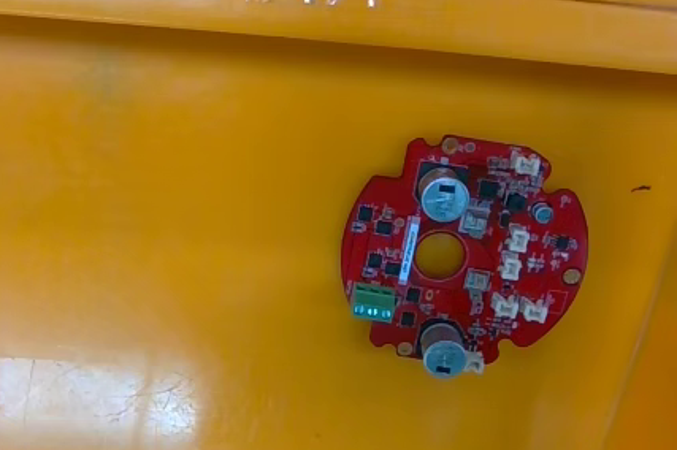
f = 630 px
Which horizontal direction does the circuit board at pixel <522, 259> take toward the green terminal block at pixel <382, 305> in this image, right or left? left
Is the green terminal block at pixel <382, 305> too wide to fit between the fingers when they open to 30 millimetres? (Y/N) N
